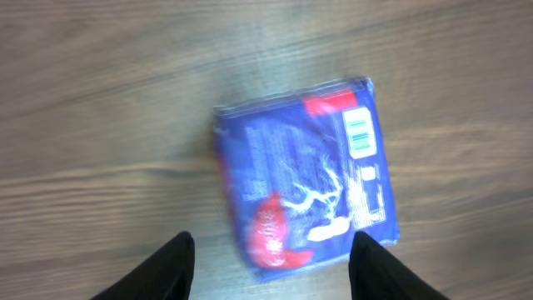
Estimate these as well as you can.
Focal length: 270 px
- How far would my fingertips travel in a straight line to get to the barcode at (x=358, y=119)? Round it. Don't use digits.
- fourteen centimetres
